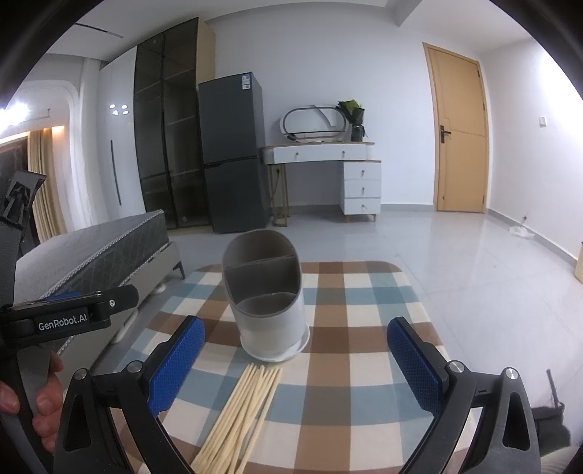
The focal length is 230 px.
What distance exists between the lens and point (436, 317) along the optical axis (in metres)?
0.79

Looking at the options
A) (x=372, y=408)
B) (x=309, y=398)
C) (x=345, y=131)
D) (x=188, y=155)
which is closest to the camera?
(x=372, y=408)

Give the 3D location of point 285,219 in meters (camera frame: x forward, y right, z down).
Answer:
(2.057, -0.055, -0.164)

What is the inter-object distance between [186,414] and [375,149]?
2467mm

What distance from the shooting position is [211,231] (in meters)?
2.08

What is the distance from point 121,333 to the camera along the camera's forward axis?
2.493 feet

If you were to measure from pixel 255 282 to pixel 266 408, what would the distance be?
18.2 cm

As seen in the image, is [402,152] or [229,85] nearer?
[229,85]

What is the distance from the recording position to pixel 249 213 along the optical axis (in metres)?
1.92

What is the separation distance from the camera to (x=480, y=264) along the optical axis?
1114 mm

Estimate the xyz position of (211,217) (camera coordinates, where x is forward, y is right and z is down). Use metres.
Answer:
(1.954, -0.723, -0.179)

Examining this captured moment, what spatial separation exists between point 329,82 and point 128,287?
8.027 ft

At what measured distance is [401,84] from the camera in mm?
1821

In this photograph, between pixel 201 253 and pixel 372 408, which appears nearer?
pixel 372 408

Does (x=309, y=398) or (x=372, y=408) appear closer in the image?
(x=372, y=408)

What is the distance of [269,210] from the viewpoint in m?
2.19

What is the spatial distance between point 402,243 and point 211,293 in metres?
1.44

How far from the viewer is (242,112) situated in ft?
5.24

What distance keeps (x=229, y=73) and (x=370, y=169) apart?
1789mm

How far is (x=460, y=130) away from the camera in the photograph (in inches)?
75.52

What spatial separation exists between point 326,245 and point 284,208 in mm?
848

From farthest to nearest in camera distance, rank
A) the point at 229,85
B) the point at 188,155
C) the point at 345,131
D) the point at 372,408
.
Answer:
the point at 345,131 → the point at 188,155 → the point at 229,85 → the point at 372,408

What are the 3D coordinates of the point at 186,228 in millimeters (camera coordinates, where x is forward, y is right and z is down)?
(2090, -1044, -93)
